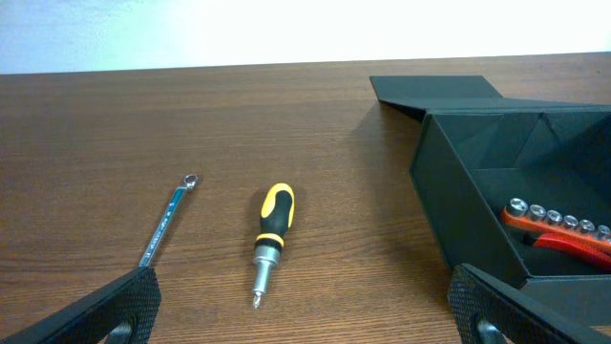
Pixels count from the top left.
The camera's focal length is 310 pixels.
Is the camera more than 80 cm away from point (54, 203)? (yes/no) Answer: no
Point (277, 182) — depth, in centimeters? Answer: 34.9 cm
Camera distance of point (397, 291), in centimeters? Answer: 25.6 cm
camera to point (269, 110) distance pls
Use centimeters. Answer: 45.9 cm
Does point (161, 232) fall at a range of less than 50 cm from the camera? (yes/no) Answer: yes
